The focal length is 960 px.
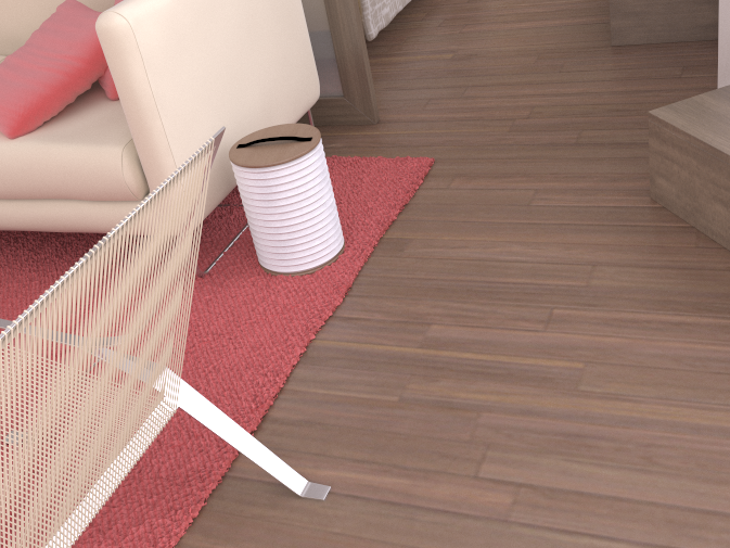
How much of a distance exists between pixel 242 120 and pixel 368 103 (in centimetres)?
71

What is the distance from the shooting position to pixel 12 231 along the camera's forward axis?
306 centimetres

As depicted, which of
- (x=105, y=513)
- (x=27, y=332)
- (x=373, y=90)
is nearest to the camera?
(x=27, y=332)

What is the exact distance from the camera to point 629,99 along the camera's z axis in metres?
3.07

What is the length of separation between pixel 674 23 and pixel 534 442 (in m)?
2.05

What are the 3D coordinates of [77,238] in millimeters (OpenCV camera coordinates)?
(-892, -111, 2948)

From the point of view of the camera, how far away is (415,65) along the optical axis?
369 centimetres

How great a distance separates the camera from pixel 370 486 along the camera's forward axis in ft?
5.93

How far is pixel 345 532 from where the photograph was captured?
172 cm

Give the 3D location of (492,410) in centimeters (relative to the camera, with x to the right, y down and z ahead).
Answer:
(26, 27, 193)

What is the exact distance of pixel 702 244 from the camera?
7.55ft

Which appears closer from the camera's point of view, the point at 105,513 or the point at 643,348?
the point at 105,513

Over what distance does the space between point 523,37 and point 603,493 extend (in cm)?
241

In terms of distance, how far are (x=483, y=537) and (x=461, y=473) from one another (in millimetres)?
165

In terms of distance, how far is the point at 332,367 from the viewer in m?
2.15

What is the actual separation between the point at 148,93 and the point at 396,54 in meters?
1.76

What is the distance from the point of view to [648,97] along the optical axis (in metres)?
3.06

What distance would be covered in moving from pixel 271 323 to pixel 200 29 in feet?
2.53

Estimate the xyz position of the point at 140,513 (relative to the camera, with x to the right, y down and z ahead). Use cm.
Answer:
(-44, 47, 184)

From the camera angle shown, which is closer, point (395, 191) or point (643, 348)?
point (643, 348)

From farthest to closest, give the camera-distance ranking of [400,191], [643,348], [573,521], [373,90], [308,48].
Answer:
[373,90] → [308,48] → [400,191] → [643,348] → [573,521]

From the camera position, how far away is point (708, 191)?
226 cm
